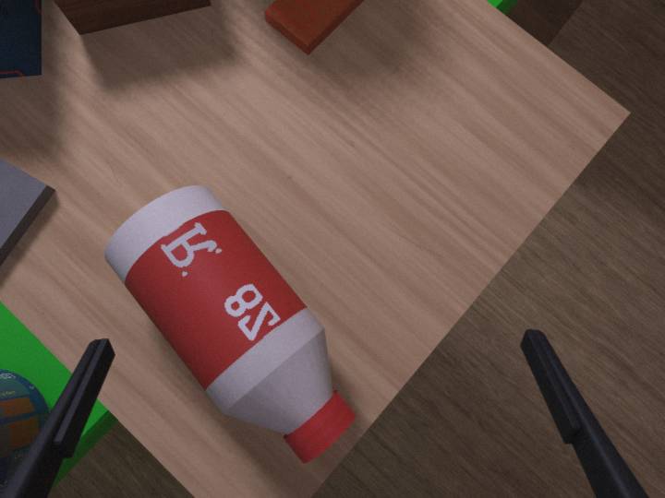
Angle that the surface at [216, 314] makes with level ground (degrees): 3
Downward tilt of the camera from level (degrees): 78
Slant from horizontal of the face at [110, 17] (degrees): 90
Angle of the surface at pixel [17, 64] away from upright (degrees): 0
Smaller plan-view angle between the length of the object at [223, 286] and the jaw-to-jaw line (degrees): 51
